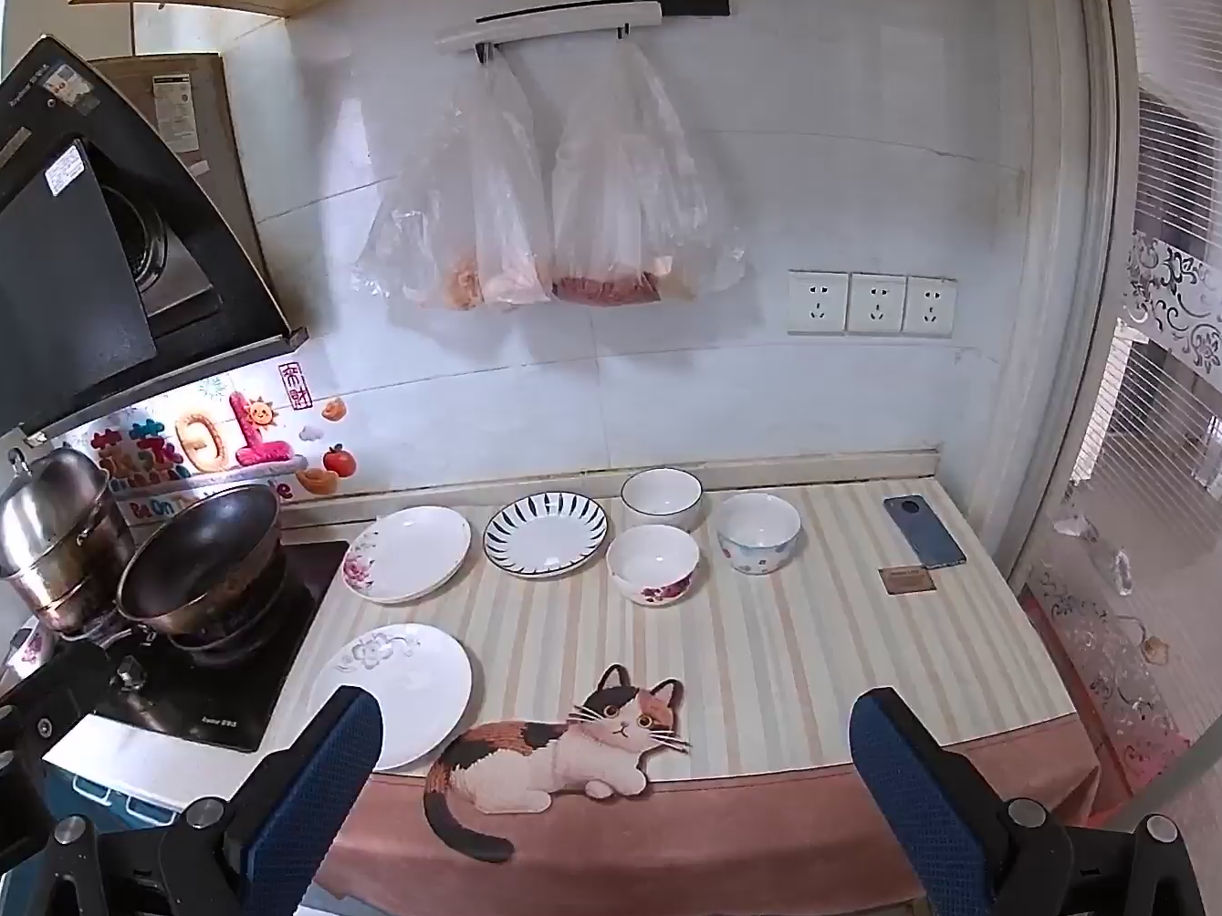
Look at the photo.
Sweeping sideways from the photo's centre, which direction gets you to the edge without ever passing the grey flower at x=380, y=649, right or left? Right.
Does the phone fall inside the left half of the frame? No.
